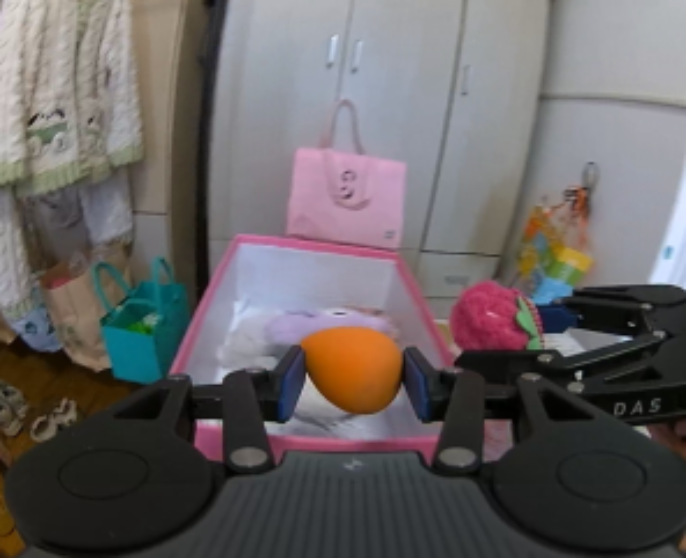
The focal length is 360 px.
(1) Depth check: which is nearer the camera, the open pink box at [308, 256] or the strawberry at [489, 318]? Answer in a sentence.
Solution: The open pink box at [308, 256] and the strawberry at [489, 318] differ in depth, and the closer of them is the strawberry.
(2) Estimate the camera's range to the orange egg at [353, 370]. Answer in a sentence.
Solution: The orange egg at [353, 370] is at a depth of 5.3 in.
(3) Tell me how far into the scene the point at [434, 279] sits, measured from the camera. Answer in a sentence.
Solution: Measured from the camera, the point at [434, 279] is 50.2 in away.
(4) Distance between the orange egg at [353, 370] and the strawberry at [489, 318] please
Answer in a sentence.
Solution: In the real scene, the orange egg at [353, 370] and the strawberry at [489, 318] are separated by 3.0 in, point to point.
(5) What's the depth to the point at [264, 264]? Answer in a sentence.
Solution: The z-distance from the camera to the point at [264, 264] is 17.2 in.
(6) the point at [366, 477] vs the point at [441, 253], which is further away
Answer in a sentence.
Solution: Of the pair the point at [366, 477] and the point at [441, 253], the one farther out is the point at [441, 253].
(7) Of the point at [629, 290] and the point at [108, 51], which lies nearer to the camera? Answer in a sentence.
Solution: The point at [629, 290] and the point at [108, 51] differ in depth, and the closer of them is the point at [629, 290].
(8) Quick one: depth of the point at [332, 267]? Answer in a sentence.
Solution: From the lens, the point at [332, 267] is about 17.5 in away.
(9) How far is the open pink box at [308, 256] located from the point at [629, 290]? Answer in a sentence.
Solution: distance from the open pink box at [308, 256] to the point at [629, 290] is roughly 13.7 in
